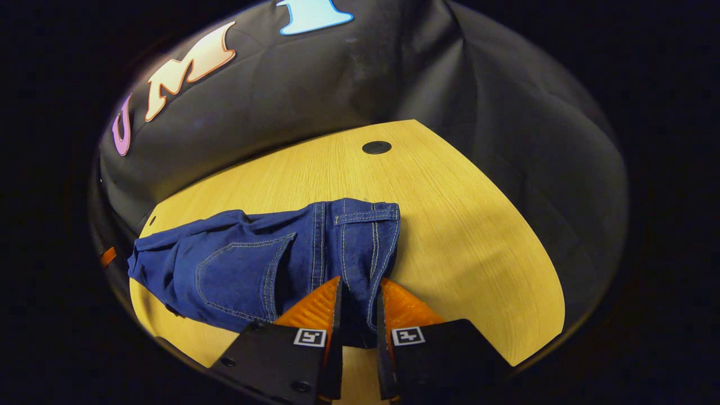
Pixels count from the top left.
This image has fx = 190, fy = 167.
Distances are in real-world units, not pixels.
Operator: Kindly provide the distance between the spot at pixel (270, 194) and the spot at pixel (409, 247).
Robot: approx. 0.219 m
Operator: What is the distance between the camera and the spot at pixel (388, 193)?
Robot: approx. 0.219 m
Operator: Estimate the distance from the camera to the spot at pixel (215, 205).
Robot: approx. 0.284 m
